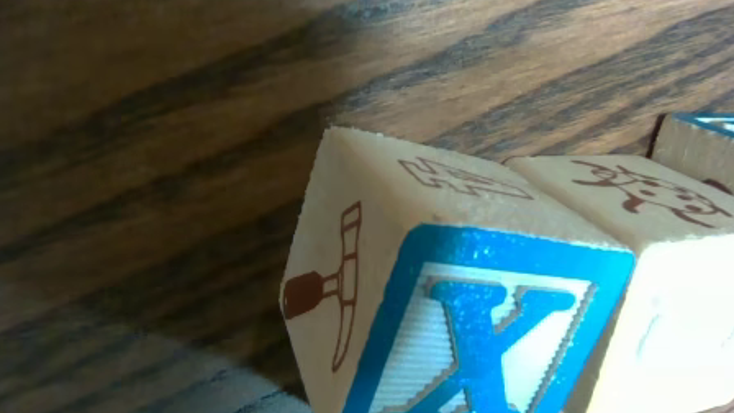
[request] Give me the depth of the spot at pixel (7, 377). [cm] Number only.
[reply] 7.4
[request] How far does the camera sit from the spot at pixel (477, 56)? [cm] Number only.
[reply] 7.5
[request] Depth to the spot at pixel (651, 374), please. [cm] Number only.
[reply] 6.7
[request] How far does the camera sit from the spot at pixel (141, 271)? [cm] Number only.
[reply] 7.3
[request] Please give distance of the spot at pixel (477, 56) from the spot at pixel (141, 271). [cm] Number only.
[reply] 5.5
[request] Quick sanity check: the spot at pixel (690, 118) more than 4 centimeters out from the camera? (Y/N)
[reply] Y
